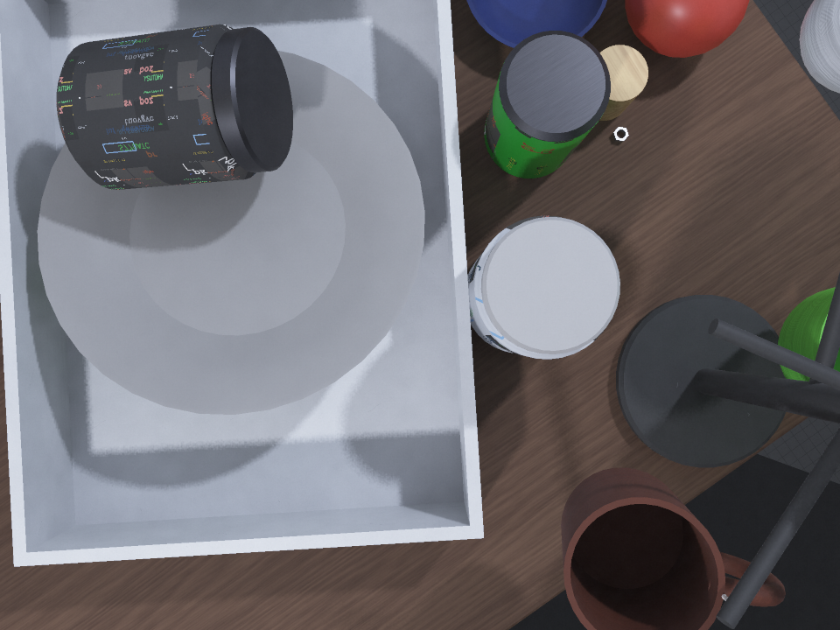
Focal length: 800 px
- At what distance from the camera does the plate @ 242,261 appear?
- 52.8 centimetres
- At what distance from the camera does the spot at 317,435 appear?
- 58.2 centimetres
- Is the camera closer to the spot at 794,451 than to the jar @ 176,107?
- nope
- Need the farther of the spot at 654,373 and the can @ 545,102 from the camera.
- the spot at 654,373
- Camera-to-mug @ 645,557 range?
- 44.9 centimetres
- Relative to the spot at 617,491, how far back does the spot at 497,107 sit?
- 10.5 centimetres
